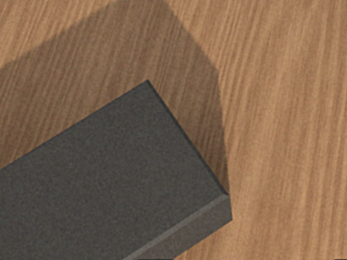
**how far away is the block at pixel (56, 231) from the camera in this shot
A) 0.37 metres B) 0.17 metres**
B

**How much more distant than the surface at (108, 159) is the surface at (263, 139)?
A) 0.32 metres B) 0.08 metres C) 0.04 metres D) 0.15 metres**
C

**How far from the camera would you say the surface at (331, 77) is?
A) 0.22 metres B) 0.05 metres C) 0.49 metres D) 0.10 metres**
A

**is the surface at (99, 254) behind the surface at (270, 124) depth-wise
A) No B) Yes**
A

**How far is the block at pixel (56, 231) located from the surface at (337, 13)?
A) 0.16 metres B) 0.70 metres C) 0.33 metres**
A

